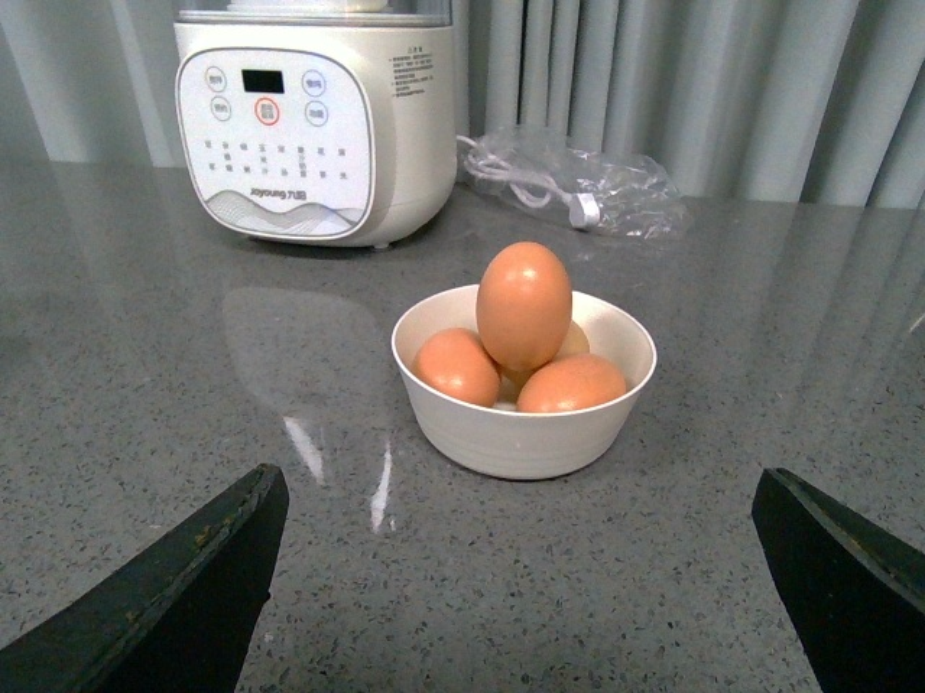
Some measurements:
### Distance the end effector must still advance to draw level with the smooth orange-brown egg seen at <580, 381>? Report lengths in inches. Use a full sentence.
Counting only the direction the gripper points, the smooth orange-brown egg seen at <580, 381> is ahead of the jaw tips by 5.1 inches.

### From the wrist camera, does the smooth orange-brown egg seen at <580, 381> show up left or right of the gripper? Use a full sentence.
From the hand's current position, the smooth orange-brown egg seen at <580, 381> is to the right.

### how far is the cream-white round bowl seen at <502, 443> in front of gripper along the direction its pointing
Report lengths in inches. Use a full sentence.
To be level with the cream-white round bowl seen at <502, 443>, the gripper must still advance 4.2 inches.

